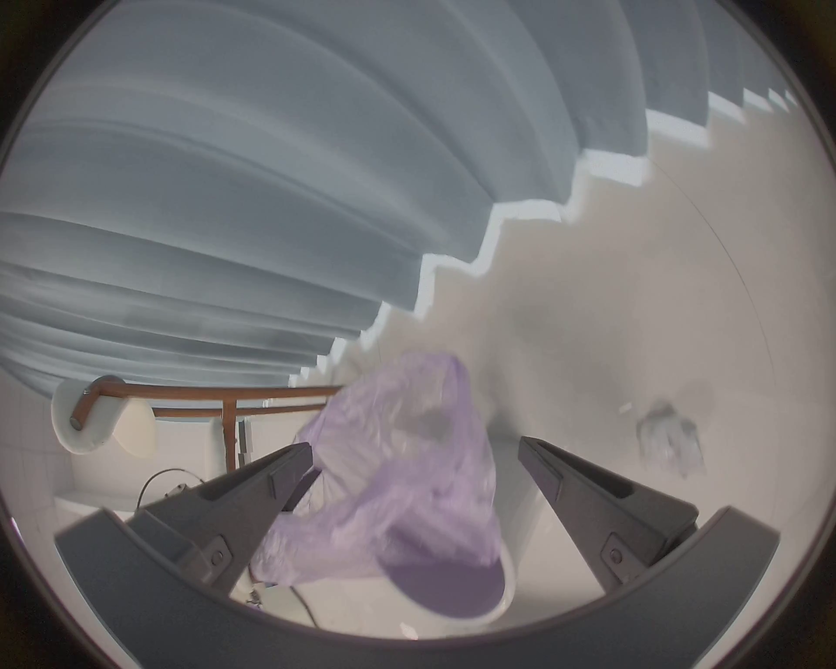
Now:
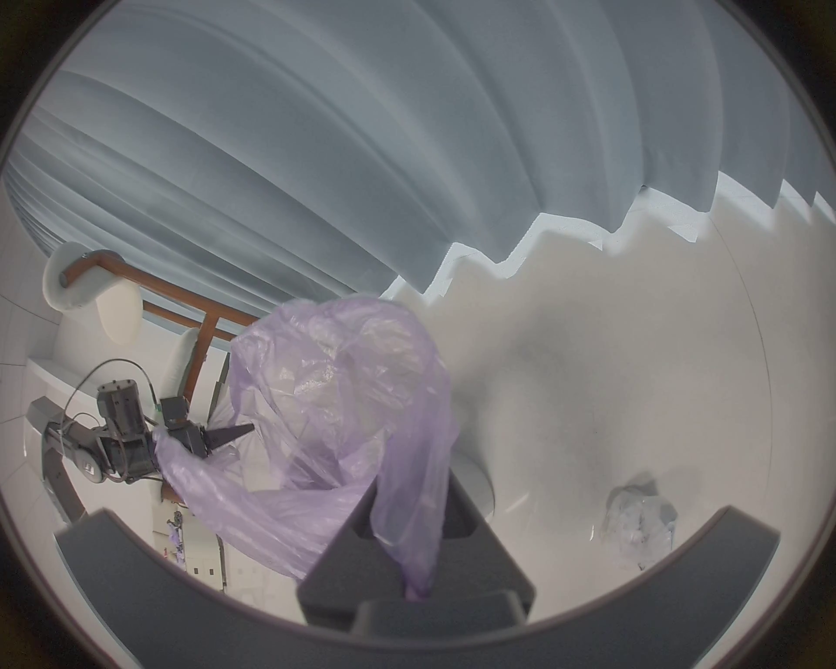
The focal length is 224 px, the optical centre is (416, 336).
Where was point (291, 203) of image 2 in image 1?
[265, 271]
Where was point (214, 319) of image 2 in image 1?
[232, 403]
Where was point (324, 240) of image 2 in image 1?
[306, 294]
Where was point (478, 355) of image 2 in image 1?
[483, 350]
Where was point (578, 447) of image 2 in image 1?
[596, 399]
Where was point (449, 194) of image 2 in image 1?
[412, 221]
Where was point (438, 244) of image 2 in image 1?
[411, 263]
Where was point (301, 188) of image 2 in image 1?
[275, 259]
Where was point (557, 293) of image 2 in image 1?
[532, 273]
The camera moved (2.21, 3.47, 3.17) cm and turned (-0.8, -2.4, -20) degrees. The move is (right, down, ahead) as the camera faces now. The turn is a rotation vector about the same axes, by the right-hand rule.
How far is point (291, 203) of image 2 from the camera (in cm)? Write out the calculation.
Match in image 1: (265, 271)
Lens distortion: too large to triangulate
Estimated depth ≈ 38.5 cm
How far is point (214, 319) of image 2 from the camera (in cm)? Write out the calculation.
Match in image 1: (232, 403)
Lens distortion: too large to triangulate
Estimated depth ≈ 36.3 cm
